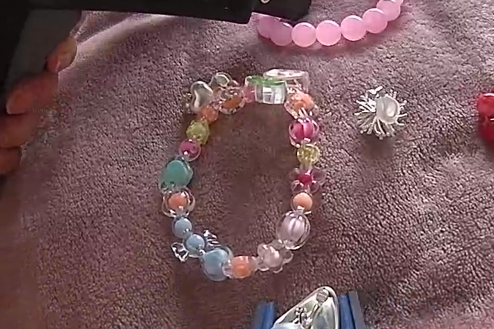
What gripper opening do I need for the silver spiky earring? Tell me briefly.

18 millimetres wide.

